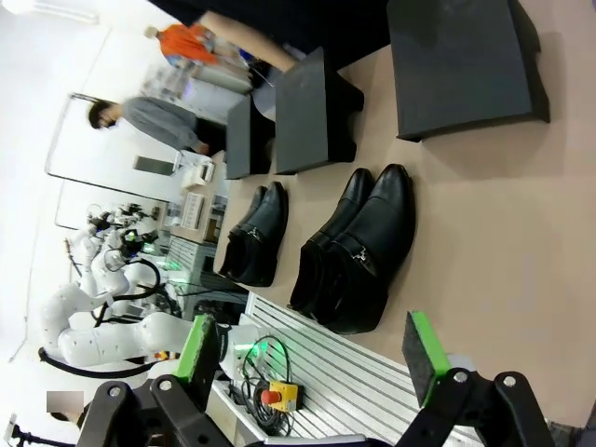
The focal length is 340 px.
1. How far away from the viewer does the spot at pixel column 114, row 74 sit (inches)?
The spot at pixel column 114, row 74 sits about 177.1 in away.
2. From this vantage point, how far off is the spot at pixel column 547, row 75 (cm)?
The camera is 32.3 cm from the spot at pixel column 547, row 75.
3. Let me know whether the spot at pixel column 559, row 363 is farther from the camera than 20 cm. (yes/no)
yes
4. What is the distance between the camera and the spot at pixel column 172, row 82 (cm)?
About 502.2 cm.
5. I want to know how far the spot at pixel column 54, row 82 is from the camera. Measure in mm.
3906 mm, roughly.
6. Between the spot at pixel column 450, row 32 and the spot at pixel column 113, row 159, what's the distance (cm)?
My estimate is 499.6 cm.
